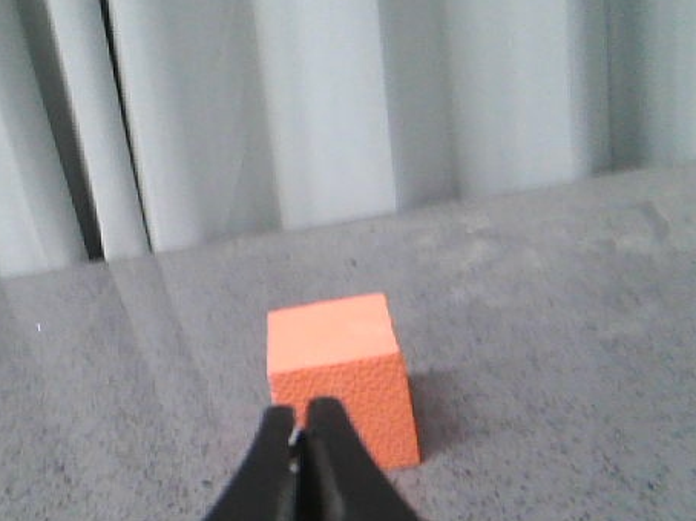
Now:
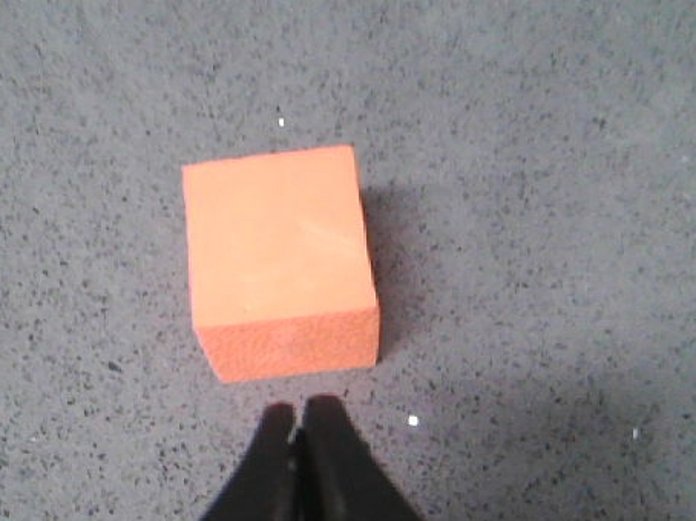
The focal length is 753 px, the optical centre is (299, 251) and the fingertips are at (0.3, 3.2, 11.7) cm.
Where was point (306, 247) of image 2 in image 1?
[350, 332]
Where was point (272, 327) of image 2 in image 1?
[324, 377]
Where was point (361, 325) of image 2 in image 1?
[393, 380]
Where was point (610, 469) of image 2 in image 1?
[631, 508]
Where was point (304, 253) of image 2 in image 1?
[349, 335]
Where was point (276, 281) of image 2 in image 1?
[328, 348]
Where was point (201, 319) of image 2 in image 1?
[273, 368]
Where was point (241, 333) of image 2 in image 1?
[303, 384]
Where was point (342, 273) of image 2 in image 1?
[375, 340]
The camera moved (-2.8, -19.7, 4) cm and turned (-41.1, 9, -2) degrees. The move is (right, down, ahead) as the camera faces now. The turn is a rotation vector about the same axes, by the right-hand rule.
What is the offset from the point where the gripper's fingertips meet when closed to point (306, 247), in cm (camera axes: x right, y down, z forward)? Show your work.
In image 1: (350, 332)
Lens distortion: small
Corrected for the turn = (350, 332) rotated by (41.1, -9, 2) degrees = (232, -277)
Shift in y = -277 − 247 = -524 px
Pixels from centre = -277 − 251 = -528 px
Depth = (focal length × move down − pixels from centre × move ahead) / shift = (753 × (-19.7) − (-528) × 4) / (-524) = (-14834.1 − (-2112)) / (-524) = -12722.1 / (-524) = 24.3 cm
Right of the camera = (x − centre x) × depth / focal length = (306 − 299) × 24.3 / 753 = 0.2 cm
Down from the camera = (y − centre y) × depth / focal length = (247 − 251) × 24.3 / 753 = -0.1 cm
Offset = (right, down, depth) − fingertips = (0.2, -0.1, 24.3) − (0.3, 3.2, 11.7) = (-0.1, -3.3, 12.6) cm
Between the fingers? no
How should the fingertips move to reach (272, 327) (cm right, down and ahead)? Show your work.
In image 1: (324, 377)
Lens distortion: small
Corrected for the turn = (324, 377) rotated by (41.1, -9, 2) degrees = (200, -216)
Shift in y = -216 − 327 = -543 px
Pixels from centre = -216 − 251 = -467 px
Depth = (focal length × move down − pixels from centre × move ahead) / shift = (753 × (-19.7) − (-467) × 4) / (-543) = (-14834.1 − (-1868)) / (-543) = -12966.1 / (-543) = 23.9 cm
Right of the camera = (x − centre x) × depth / focal length = (272 − 299) × 23.9 / 753 = -0.9 cm
Down from the camera = (y − centre y) × depth / focal length = (327 − 251) × 23.9 / 753 = 2.4 cm
Offset = (right, down, depth) − fingertips = (-0.9, 2.4, 23.9) − (0.3, 3.2, 11.7) = (-1.2, -0.8, 12.2) cm
Between the fingers? no
